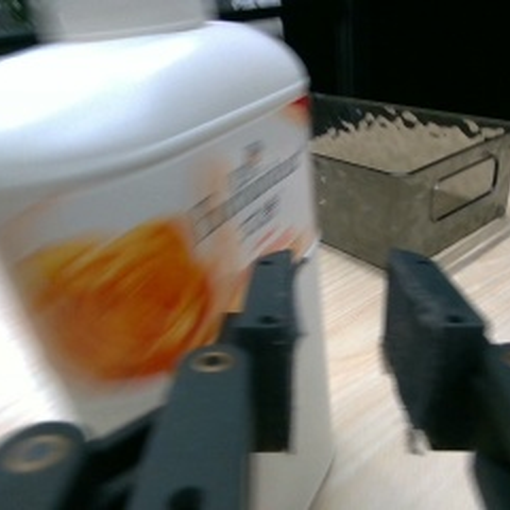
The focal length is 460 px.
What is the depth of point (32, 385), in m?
0.269
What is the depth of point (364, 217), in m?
0.336
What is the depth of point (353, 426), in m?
0.228
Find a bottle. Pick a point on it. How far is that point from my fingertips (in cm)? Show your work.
Where the fingertips would meet: at (343, 285), depth ~ 11.4 cm
Bottle: at (117, 151), depth ~ 8.3 cm
Forward = object depth - fingertip depth = 8.3 - 11.4 = -3.1 cm
Right of the fingertips ~ -4.3 cm
Down from the fingertips ~ -2.6 cm
Total distance = sqrt(forward**2 + right**2 + down**2) = sqrt((-3.1)**2 + (-4.3)**2 + (-2.6)**2) = 5.9 cm
